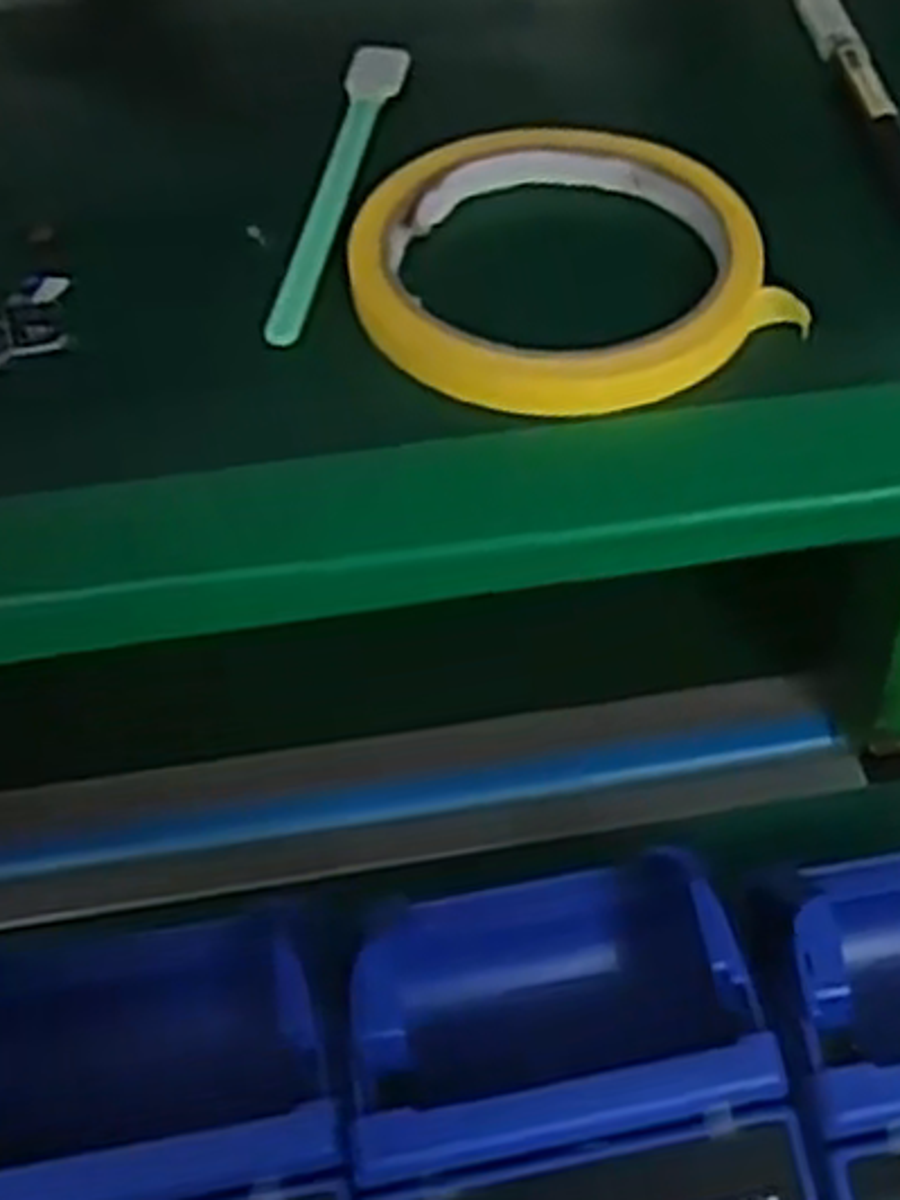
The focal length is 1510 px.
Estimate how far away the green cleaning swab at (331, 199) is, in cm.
36.2
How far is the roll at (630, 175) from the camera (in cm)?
34.1
